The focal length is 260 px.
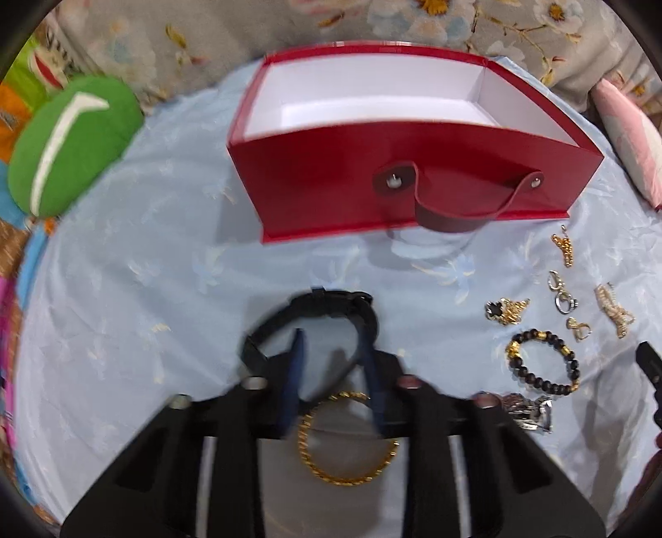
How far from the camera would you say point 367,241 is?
191mm

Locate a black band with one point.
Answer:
[315,315]

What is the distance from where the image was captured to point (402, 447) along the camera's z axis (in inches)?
4.67

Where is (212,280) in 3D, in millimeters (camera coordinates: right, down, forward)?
(-94, 9, 186)

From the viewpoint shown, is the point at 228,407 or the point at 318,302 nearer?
the point at 228,407

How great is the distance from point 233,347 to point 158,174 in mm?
278

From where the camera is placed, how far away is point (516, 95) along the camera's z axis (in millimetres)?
213

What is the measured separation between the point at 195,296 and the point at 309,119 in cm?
25.4

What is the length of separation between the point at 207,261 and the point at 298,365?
142mm

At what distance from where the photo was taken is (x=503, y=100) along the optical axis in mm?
242

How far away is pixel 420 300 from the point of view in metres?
0.16

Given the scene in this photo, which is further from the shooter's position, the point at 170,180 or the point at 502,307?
the point at 170,180

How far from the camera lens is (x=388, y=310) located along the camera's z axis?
163mm

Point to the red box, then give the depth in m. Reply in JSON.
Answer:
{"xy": [372, 99], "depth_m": 0.306}

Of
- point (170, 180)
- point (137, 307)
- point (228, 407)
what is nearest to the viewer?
point (228, 407)

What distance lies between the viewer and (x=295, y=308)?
161 millimetres

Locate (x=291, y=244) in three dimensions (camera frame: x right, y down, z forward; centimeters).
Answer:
(-3.1, -1.9, 19.6)

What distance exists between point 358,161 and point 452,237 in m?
0.10

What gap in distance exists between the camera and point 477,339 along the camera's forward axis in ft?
0.48
